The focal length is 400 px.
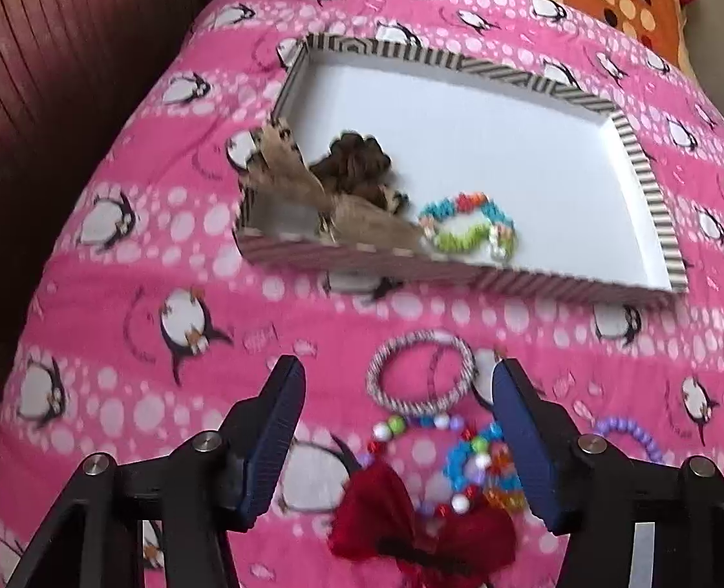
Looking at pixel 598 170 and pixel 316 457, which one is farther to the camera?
pixel 598 170

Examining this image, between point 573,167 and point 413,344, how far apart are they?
0.23 metres

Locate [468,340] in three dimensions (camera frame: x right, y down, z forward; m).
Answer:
(0.066, 0.029, 0.241)

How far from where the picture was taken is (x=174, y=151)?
27.4 centimetres

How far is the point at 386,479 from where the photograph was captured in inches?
7.04

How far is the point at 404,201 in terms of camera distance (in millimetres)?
273

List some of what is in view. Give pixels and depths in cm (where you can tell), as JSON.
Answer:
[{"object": "striped tray", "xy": [648, 186], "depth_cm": 28.6}, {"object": "leopard bow", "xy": [331, 205], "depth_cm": 23.5}, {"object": "dark wooden wall panel", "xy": [15, 63]}, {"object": "brown scrunchie", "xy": [354, 160], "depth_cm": 25.9}, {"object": "striped bangle", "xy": [420, 381]}, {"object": "colourful bead bracelet", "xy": [470, 228]}]

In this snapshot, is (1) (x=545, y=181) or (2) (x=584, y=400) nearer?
(2) (x=584, y=400)

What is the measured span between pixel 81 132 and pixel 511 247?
0.49 metres

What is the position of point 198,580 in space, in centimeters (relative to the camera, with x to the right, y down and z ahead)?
(-2.6, 4.4, 4.6)

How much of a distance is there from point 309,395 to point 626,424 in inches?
8.33

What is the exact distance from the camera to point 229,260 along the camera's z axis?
0.816ft

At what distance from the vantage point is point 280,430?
0.318ft

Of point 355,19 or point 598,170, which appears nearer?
point 598,170

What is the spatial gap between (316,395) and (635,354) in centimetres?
23.2

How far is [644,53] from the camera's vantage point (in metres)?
0.39

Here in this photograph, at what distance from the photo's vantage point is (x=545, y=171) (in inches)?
12.22

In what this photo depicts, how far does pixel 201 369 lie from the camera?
21.8 cm
